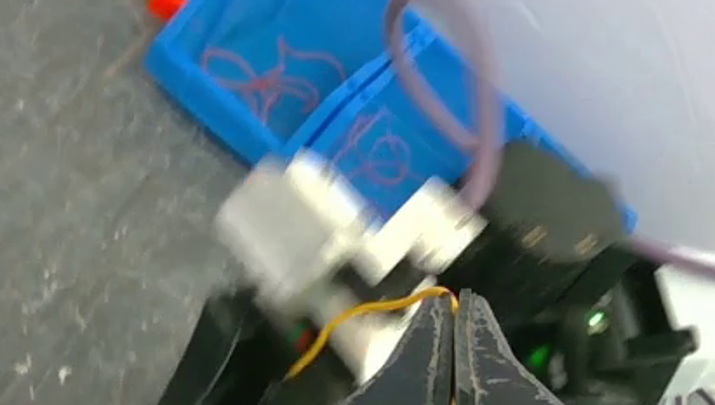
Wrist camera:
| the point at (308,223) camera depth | 23.7 cm |
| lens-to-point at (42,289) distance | 55.4 cm |
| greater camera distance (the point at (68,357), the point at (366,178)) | the point at (366,178) |
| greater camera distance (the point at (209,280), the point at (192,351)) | the point at (209,280) |
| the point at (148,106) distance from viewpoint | 69.5 cm |
